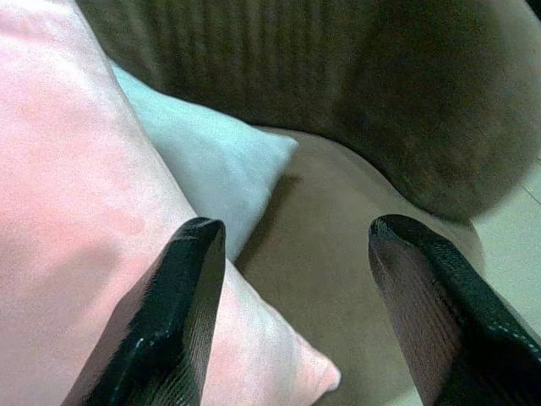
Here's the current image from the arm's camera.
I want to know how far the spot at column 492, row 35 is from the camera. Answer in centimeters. roughly 45.7 centimeters
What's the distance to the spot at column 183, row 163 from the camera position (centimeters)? roughly 35.7 centimeters
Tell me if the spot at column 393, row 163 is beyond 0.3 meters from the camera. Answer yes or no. yes
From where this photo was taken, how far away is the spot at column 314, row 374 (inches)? roughly 12.0 inches
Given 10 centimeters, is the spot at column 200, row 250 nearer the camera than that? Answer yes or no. yes
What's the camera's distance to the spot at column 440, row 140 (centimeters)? roughly 49.5 centimeters
